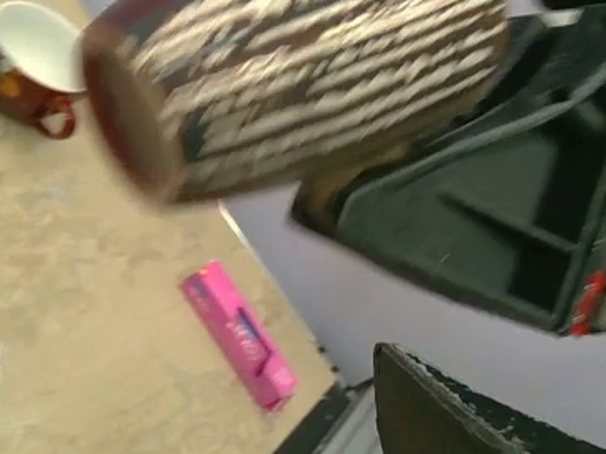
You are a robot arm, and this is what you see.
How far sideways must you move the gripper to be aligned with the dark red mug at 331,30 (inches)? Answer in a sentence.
The left/right gap between the gripper fingers and the dark red mug at 331,30 measures 1.2in to the right.

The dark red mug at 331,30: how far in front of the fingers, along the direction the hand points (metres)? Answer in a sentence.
The dark red mug at 331,30 lies ahead of the gripper tips, along the gripper axis, by 0.036m.

